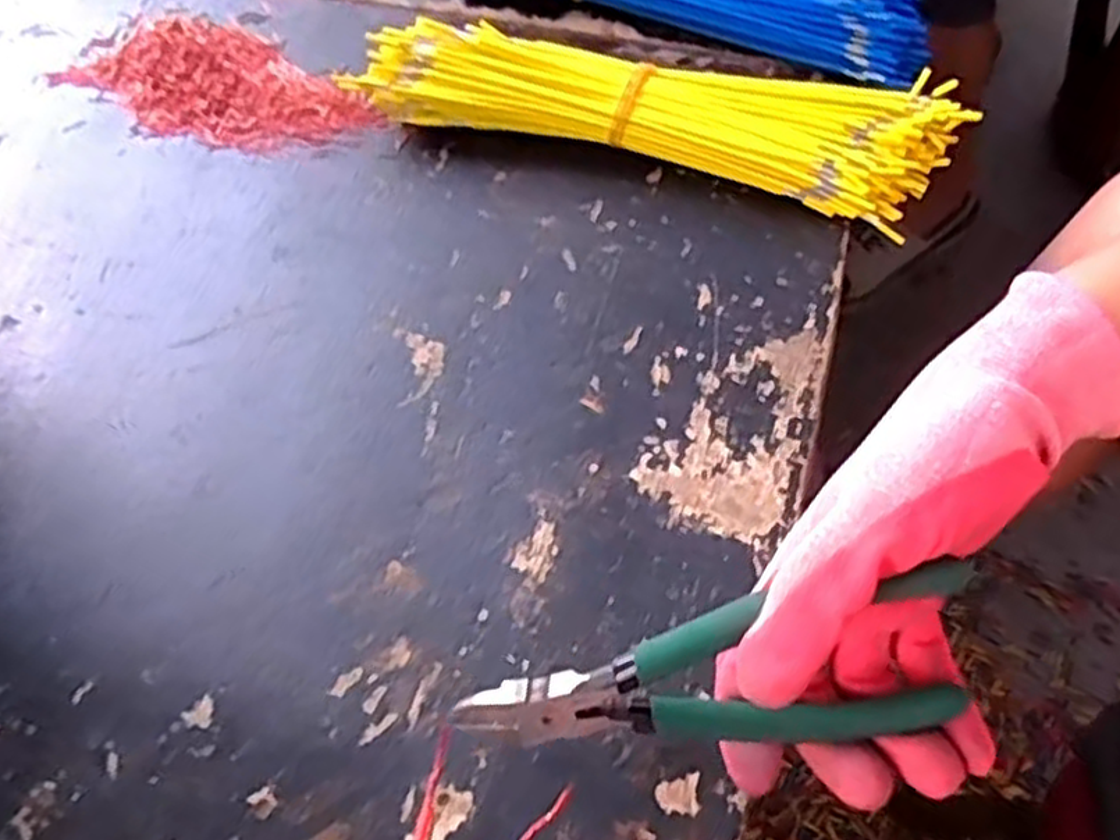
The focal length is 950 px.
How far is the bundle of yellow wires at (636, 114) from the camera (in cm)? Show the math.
Edges: (345, 82), (948, 163)
Real span ~ 27.6 cm
Span in the image = sqrt((948 - 345)**2 + (163 - 82)**2) = 608 px
Distance from the camera = focal length * real span / span in the image = 950 * 27.6 / 608 = 43.1 cm
